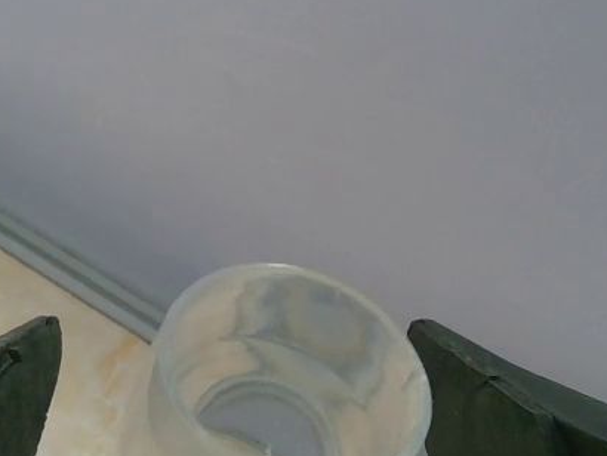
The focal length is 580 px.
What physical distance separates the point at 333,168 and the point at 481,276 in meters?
0.09

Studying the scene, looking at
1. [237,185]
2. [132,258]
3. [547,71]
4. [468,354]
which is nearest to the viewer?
[468,354]

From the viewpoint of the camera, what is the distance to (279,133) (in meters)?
0.31

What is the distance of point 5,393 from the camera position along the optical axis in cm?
11.0

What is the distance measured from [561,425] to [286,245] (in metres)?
0.26

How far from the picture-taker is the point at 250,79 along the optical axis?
0.978 feet

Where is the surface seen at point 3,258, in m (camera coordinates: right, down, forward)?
(-0.185, 0.018, 0.341)

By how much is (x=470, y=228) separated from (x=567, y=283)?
51 millimetres

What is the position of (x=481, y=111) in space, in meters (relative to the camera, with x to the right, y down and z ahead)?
(0.076, -0.050, 0.261)

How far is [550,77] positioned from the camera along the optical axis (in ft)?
0.80

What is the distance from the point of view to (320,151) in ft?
0.99

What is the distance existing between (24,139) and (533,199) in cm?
32.1

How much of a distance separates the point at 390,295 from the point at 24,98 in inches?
10.43

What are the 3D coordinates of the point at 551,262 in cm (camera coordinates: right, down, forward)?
(11.4, 1.6, 28.0)

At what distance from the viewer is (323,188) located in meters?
0.31

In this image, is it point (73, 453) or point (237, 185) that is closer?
point (73, 453)

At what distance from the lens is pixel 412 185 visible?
0.29 metres

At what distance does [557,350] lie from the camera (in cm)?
30.0

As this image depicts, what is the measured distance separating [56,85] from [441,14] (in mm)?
234

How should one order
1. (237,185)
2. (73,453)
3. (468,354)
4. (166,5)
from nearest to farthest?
(468,354) → (73,453) → (166,5) → (237,185)

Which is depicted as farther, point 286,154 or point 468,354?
point 286,154

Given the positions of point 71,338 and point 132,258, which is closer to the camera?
point 71,338

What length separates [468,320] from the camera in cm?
31.2
